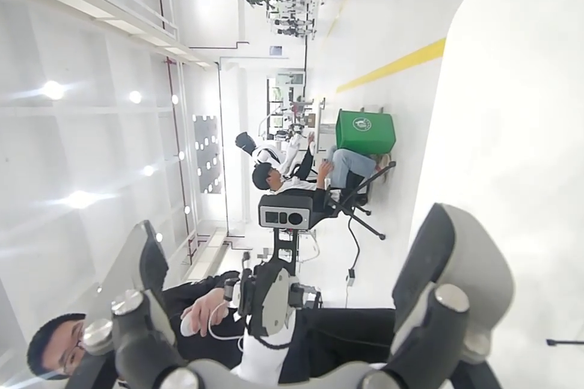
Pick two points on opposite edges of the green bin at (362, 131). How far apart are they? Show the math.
Actual size ≈ 49.2 cm
Edge pixels: (336, 130), (394, 135)
Size in the image = √((394 − 336)² + (135 − 130)²) = 58 px
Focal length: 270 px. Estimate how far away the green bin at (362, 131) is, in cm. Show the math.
Depth = focal length × actual size / size in the image = 270 × 49.2 / 58 = 229.0 cm
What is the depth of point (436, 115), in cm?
43.8
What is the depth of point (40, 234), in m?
3.98
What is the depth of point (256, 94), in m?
7.38
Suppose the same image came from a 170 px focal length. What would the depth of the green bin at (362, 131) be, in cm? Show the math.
Depth = focal length × actual size / size in the image = 170 × 49.2 / 58 = 144.2 cm
